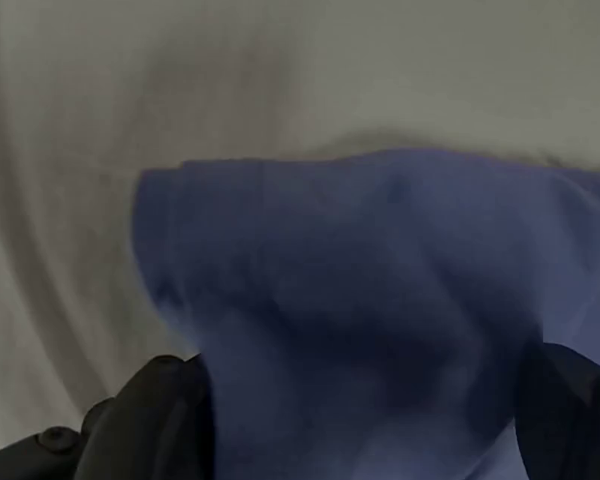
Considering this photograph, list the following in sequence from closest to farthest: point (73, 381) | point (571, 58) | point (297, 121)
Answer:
point (73, 381) → point (297, 121) → point (571, 58)

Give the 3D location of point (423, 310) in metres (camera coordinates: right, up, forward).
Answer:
(0.032, -0.020, 0.111)

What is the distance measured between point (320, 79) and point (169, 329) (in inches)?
3.57

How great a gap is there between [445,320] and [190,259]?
0.230 feet

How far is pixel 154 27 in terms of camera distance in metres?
0.125

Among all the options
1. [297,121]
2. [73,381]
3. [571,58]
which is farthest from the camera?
[571,58]

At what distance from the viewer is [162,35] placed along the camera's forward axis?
12.5cm

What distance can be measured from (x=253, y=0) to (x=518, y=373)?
15.0cm

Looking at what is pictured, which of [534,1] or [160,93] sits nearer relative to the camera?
[160,93]

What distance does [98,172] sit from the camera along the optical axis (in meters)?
0.116

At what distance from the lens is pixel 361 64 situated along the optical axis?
138mm

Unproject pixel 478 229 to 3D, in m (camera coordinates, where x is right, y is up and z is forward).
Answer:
(0.049, 0.002, 0.111)

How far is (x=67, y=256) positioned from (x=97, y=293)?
13 mm

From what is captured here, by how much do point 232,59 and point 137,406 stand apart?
0.103 m

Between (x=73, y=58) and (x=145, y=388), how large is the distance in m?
0.099

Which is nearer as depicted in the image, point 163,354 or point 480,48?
point 163,354

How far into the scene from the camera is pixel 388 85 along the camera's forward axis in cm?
13.9

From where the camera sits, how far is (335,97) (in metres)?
0.134

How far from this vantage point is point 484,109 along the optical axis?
0.481ft

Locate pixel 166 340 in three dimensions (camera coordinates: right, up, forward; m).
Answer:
(-0.037, -0.028, 0.115)

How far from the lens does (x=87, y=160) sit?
116mm

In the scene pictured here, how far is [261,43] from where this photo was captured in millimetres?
132

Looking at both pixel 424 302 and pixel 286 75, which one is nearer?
pixel 424 302
